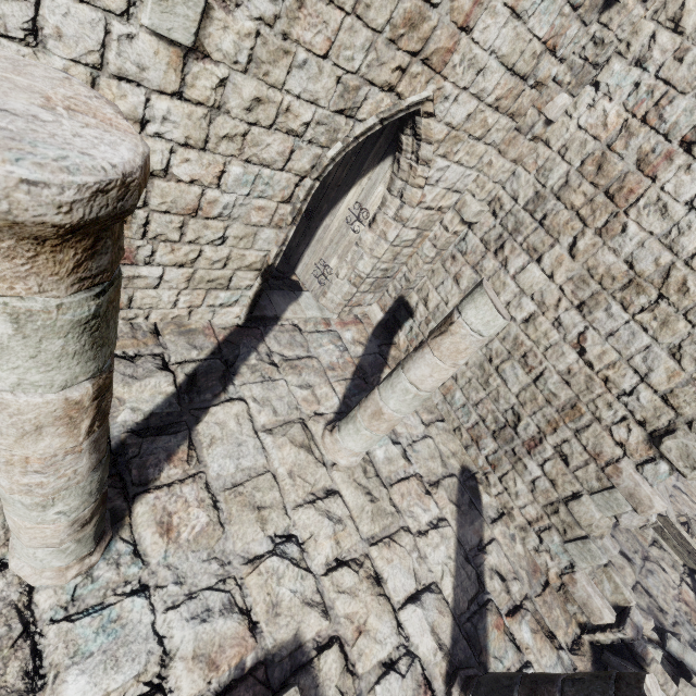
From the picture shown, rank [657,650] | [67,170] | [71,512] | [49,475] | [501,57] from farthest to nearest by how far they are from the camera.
[657,650] → [501,57] → [71,512] → [49,475] → [67,170]

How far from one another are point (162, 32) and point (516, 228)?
5.42 meters

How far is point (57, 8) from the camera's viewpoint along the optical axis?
2.55 m

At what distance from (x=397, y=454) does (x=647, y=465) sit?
3532mm

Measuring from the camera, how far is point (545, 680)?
11.2ft

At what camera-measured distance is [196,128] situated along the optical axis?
359 centimetres

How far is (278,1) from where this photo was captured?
3.10 m

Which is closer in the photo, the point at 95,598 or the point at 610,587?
the point at 95,598

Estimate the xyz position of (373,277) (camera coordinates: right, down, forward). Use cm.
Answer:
(52, -144, 714)

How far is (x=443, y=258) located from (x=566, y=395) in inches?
132

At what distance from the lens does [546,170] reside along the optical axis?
5.59 metres

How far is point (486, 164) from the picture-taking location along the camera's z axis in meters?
5.93

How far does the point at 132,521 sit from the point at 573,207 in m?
7.18

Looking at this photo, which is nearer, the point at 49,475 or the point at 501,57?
the point at 49,475

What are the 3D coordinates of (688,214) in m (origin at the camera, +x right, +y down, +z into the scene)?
(4.31, -1.68, 4.39)

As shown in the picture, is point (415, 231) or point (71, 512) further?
point (415, 231)

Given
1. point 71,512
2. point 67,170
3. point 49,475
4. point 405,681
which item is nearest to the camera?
point 67,170

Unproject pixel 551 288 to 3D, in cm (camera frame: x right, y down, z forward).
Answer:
(327, -95, 558)

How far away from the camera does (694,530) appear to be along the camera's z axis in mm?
8586

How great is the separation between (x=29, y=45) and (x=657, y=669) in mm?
10302

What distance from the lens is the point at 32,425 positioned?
144 cm

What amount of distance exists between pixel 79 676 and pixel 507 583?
18.1 ft

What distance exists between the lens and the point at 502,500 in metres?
6.49
